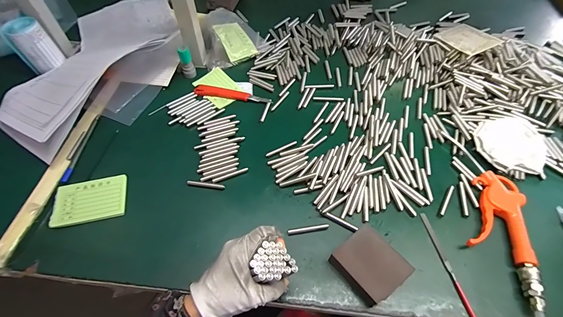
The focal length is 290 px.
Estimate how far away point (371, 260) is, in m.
0.36
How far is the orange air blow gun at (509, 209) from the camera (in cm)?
42.3
